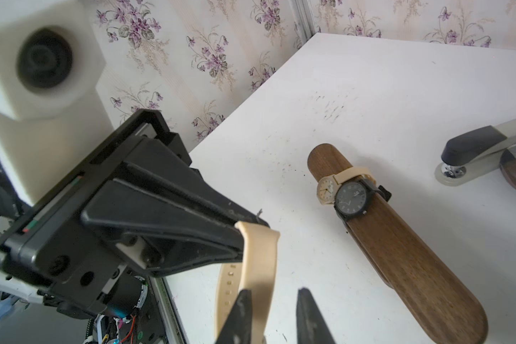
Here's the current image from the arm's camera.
The left/right gap between the gripper fingers and the stapler measures twenty-five centimetres right.
To be in line with the black-dialled watch at pixel (357, 191), the fingertips should slide ten centimetres right.
In the gripper's forward direction, the gap from the tips to the black-dialled watch at pixel (357, 191) measures eighteen centimetres.
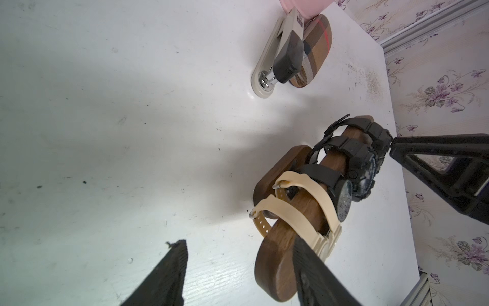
The left/right gap between the gripper fingers and the stapler measures five centimetres right.
To be in line with the plaid case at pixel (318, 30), the fingertips should slide thirteen centimetres right.
In the gripper's forward direction, the gap from the tips to the stapler measures sixteen centimetres.
